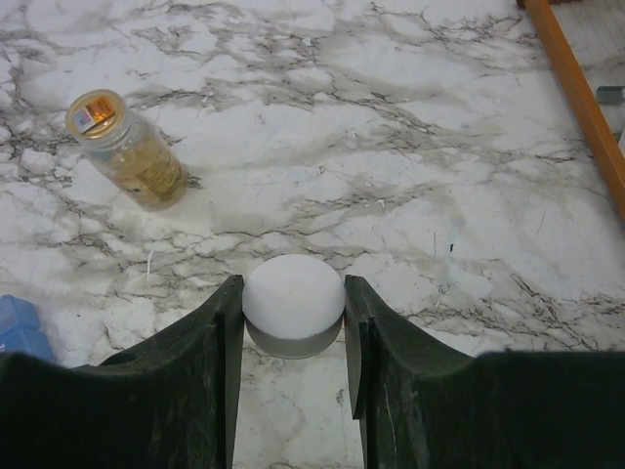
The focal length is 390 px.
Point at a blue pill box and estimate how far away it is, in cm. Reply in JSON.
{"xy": [20, 334], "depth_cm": 26.8}
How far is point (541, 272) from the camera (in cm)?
27.8
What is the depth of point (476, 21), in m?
0.38
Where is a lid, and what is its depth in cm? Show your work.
Pixel: (99, 112)
Edge pixels: (65, 125), (124, 105)
Apparent span = sqrt((124 - 65)^2 + (125 - 105)^2) = 62 px
True span: about 4.0 cm
Depth = focal length * true span / apparent span = 390 * 4.0 / 62 = 25.2 cm
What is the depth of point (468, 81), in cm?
34.8
